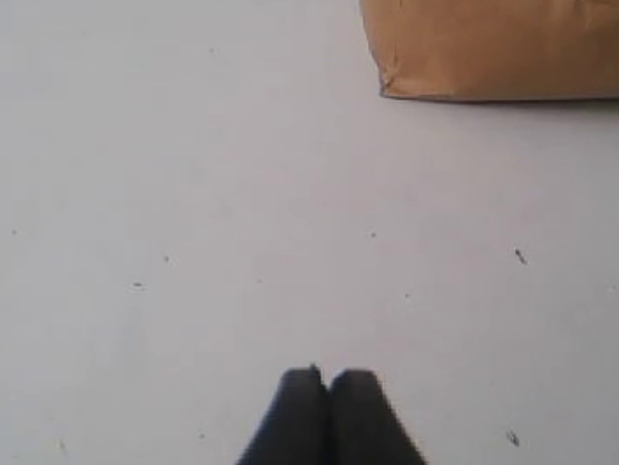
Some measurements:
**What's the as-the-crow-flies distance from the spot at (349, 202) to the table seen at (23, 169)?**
My estimate is 13.5 centimeters.

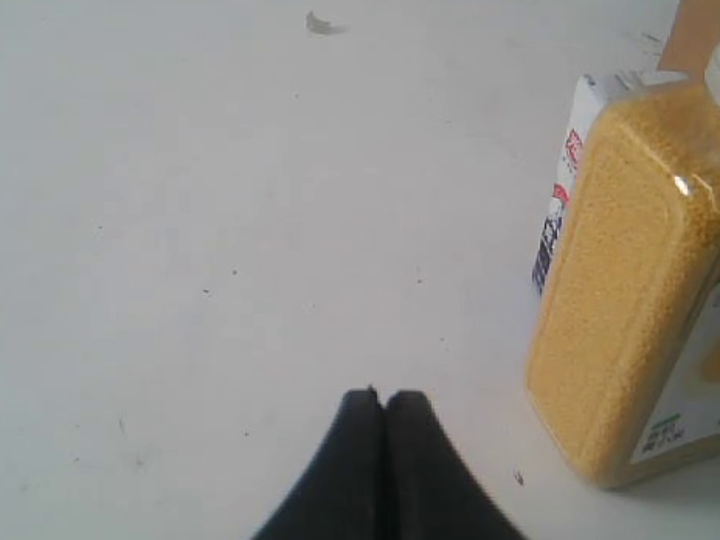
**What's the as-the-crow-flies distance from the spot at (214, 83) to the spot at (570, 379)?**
My estimate is 29.1 centimeters.

